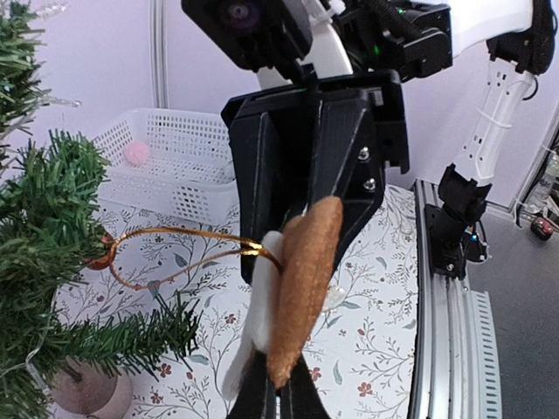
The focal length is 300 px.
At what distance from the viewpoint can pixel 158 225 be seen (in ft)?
1.547

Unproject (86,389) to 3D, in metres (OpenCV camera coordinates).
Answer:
(-0.181, 0.175, 0.206)

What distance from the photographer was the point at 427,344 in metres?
0.334

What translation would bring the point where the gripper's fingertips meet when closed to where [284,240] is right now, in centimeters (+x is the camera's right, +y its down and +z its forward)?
(0.2, -4.0, 0.7)

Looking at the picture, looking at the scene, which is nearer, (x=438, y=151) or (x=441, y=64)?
(x=441, y=64)

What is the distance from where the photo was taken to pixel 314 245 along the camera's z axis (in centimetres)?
8.8

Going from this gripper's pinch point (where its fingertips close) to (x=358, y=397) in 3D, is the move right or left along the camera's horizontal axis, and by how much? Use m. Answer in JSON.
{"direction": "right", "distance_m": 0.091}

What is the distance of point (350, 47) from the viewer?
0.185m

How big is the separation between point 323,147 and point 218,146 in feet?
1.744

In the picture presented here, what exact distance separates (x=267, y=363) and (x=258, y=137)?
9.6 cm

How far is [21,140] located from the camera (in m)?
0.420

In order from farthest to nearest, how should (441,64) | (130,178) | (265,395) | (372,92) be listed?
(130,178) > (441,64) > (372,92) > (265,395)

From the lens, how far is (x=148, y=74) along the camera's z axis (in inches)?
28.35

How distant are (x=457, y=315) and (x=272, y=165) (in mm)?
403

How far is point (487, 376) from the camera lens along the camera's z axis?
28.5 centimetres

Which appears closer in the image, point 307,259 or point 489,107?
point 307,259

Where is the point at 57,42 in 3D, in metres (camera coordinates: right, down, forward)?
(-0.438, -0.325, 0.419)

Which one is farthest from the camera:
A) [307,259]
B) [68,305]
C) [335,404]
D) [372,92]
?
[68,305]

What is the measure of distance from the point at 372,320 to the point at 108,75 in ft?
2.428

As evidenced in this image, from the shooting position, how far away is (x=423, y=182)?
677 mm

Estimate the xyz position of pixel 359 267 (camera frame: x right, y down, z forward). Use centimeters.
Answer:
(12.8, 9.6, 44.3)

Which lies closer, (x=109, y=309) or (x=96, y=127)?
(x=109, y=309)

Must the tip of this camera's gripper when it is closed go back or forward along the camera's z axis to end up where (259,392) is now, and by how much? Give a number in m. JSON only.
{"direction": "back", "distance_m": 0.029}

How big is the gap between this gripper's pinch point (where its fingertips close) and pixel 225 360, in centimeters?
25.3

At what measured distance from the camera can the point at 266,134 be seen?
13.7cm

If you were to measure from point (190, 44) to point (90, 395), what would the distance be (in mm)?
775

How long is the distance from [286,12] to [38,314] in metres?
0.198
